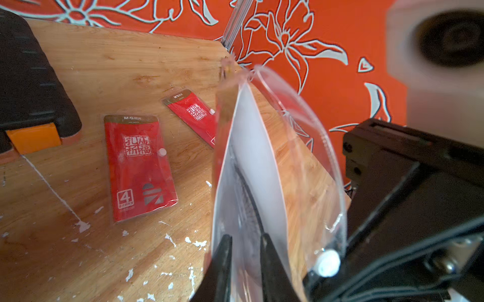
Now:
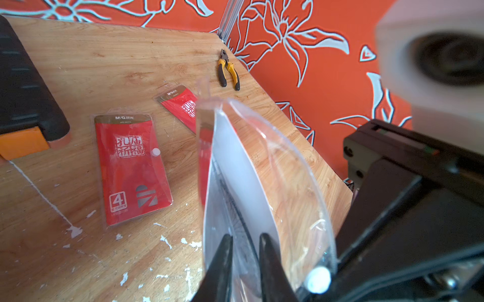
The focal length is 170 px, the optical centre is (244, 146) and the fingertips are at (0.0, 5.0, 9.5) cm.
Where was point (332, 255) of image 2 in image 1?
[342, 236]
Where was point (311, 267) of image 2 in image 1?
[320, 252]
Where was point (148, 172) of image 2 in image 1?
[154, 171]
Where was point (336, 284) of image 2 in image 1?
[346, 267]
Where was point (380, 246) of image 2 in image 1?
[385, 227]
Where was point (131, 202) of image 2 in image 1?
[138, 199]
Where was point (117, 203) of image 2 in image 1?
[124, 200]
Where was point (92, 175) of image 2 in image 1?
[100, 172]
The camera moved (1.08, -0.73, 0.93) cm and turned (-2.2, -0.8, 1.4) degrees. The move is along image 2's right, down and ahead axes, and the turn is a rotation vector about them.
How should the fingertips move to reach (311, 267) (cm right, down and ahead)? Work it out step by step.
Match in image 1: (320, 252)
Lens distortion: small
Corrected for the turn = (320, 252) rotated by (2.2, 0.8, -1.4) degrees = (324, 242)
Disparity in y = 242 - 267 = -25 px
Pixels from centre = 242 - 146 = 96 px
Depth = (focal length · move down - pixels from centre · move ahead) / disparity = (170 · (-0.73) - 96 · 0.93) / (-25) = (-124.1 - 89.28) / (-25) = -213.38 / (-25) = 8.5 cm
Right of the camera ≈ 3.3 cm
Down from the camera ≈ 5.7 cm
Offset = (right, down, depth) - fingertips = (3.3, 5.7, 8.5) - (0.0, 5.0, 9.5) = (3.3, 0.7, -1.0) cm
Between the fingers? maybe
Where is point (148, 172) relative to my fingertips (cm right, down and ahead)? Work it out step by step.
Match in image 1: (154, 171)
Lens distortion: small
Corrected for the turn = (154, 171) rotated by (2.2, 0.8, -1.4) degrees = (158, 166)
Disparity in x = 158 - 148 = 10 px
Pixels from centre = 158 - 244 = -86 px
Depth = (focal length · move right - pixels from centre · move ahead) / disparity = (170 · 1.08 - (-86) · 0.93) / 10 = (183.6 - (-79.98)) / 10 = 263.58 / 10 = 26.4 cm
Right of the camera ≈ -15.1 cm
Down from the camera ≈ 3.8 cm
Offset = (right, down, depth) - fingertips = (-15.1, 3.8, 26.4) - (0.0, 5.0, 9.5) = (-15.1, -1.2, 16.9) cm
Between the fingers? no
